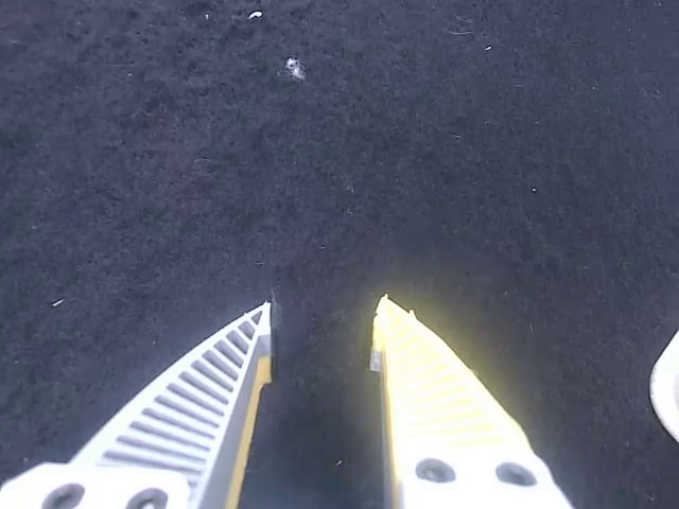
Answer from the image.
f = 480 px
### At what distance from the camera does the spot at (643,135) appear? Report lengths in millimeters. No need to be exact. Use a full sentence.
The estimated depth of the spot at (643,135) from the camera is 245 mm.

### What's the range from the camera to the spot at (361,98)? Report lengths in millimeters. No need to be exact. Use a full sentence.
The distance from the camera to the spot at (361,98) is 202 mm.

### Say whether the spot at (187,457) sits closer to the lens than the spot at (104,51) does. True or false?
True

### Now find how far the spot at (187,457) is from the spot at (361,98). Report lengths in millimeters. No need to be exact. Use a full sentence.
Between the spot at (361,98) and the spot at (187,457), the distance is 161 mm.

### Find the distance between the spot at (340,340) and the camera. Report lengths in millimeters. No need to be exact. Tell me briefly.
The spot at (340,340) is at a depth of 166 mm.

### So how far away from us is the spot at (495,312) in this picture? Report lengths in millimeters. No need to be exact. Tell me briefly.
The scene depth at the spot at (495,312) is 186 mm.

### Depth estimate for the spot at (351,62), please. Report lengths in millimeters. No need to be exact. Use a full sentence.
From the lens, the spot at (351,62) is about 207 mm away.

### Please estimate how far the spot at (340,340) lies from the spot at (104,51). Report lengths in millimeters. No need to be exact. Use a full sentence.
The real-world distance between the spot at (340,340) and the spot at (104,51) is approximately 134 mm.

